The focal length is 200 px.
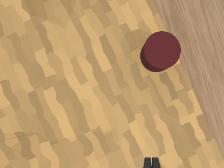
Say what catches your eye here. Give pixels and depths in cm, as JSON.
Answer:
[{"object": "cylinder", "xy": [160, 51], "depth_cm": 17.4}]

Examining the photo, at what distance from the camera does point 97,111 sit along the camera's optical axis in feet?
0.67

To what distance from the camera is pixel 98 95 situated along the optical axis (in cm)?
20.5

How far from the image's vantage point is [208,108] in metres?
0.20

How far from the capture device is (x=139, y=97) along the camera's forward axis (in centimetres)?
20.3

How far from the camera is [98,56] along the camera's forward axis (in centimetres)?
20.7

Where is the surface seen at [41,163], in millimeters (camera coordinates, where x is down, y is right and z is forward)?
(79, -69, 204)

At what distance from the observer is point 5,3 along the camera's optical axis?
0.21m

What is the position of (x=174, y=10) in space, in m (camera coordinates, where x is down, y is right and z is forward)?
(-0.078, 0.066, 0.208)

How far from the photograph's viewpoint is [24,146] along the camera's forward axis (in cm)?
20.5

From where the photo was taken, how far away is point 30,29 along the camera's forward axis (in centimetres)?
21.0
